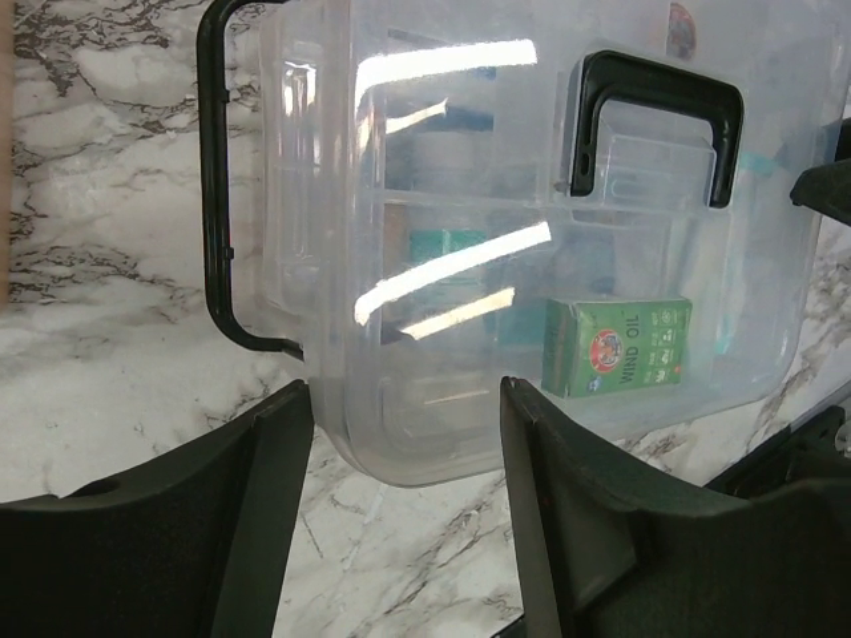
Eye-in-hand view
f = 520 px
Moving straight along its axis, the tool tip reaches the level of the green printed carton near column 616, row 346 after 3 centimeters.
The left/right displacement of the green printed carton near column 616, row 346 relative to the tool tip is 7 centimeters right.
